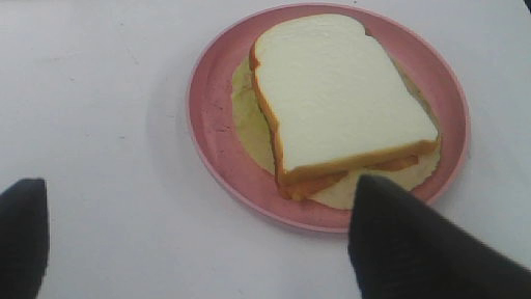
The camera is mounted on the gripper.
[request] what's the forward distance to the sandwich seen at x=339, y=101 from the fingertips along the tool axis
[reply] The forward offset of the sandwich seen at x=339, y=101 from the gripper's fingertips along the tool axis is 23.7 centimeters.
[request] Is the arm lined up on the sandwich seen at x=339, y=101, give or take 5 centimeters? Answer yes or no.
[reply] No
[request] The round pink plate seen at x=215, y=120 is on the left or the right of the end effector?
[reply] To reach the round pink plate seen at x=215, y=120, the hand has to go right.
